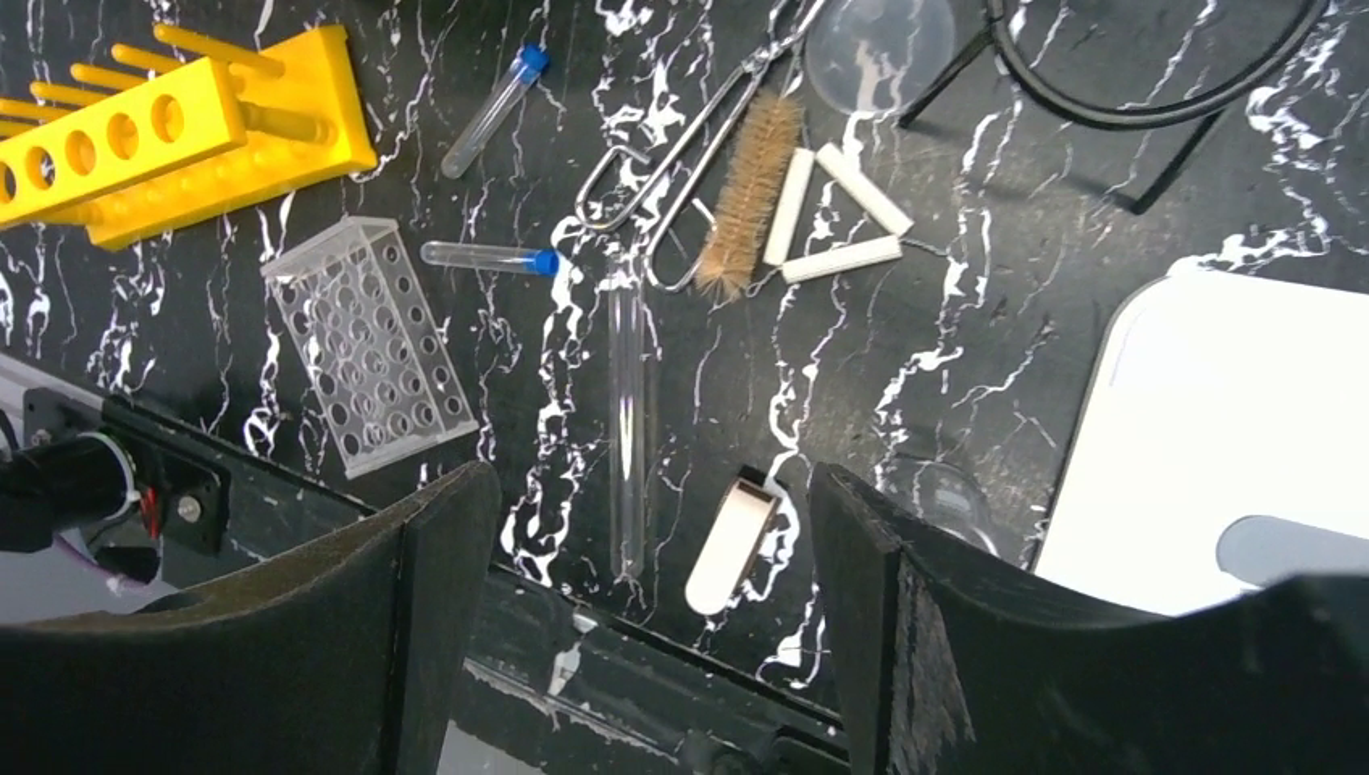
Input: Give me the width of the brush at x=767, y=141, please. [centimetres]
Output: 2.6 cm
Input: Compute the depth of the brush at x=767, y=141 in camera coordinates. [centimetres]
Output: 32.0 cm
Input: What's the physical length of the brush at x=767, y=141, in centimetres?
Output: 9.3 cm
